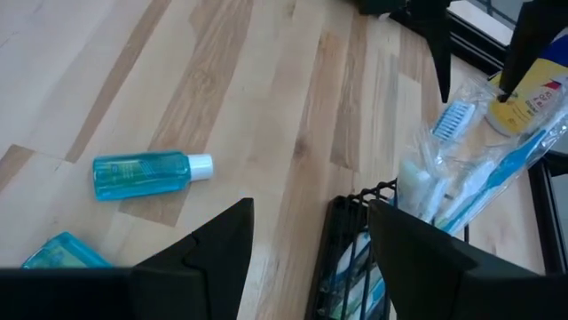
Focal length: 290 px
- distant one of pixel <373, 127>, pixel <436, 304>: Pixel <373, 127>
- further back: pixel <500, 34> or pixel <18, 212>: Pixel <500, 34>
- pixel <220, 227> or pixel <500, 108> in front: Pixel <220, 227>
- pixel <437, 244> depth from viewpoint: 6.9 cm
